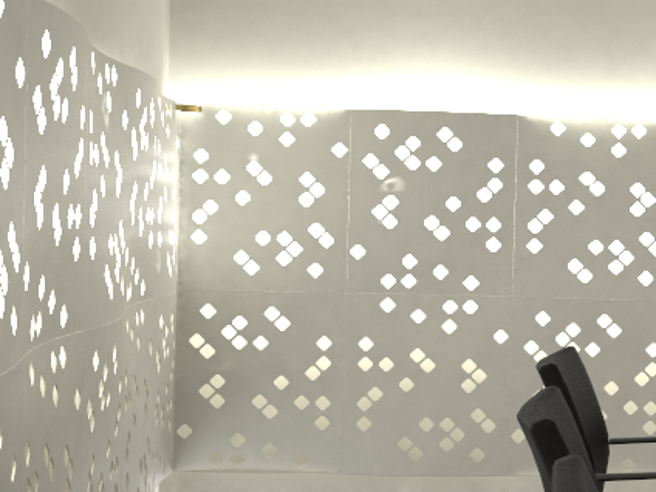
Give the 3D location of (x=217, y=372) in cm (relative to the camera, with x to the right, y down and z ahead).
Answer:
(-39, 45, 491)

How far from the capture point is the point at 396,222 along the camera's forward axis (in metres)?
5.03

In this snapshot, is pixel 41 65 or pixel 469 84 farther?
pixel 469 84

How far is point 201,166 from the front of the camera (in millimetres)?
4894

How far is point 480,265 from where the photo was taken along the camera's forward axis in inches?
193

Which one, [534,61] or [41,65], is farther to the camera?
[534,61]

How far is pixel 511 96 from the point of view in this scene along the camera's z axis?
502 cm

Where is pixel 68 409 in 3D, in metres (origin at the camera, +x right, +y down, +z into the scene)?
(-0.55, 0.35, 3.00)

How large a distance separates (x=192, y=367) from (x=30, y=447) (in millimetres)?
2285

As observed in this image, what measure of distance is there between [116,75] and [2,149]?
1.26 metres

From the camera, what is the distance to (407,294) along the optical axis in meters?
4.92

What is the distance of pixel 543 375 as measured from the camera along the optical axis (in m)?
2.62

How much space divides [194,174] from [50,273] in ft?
7.37

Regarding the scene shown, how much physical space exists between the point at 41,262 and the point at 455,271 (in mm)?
2425

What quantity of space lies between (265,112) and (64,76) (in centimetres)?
216

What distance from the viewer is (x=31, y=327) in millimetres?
2874

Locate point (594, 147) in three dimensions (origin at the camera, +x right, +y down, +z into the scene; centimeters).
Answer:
(96, -36, 490)

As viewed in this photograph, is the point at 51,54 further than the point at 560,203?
No

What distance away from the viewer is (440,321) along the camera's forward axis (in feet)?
16.1

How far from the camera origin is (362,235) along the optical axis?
4.90 meters

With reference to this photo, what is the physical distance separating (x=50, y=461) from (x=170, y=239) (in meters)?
1.62
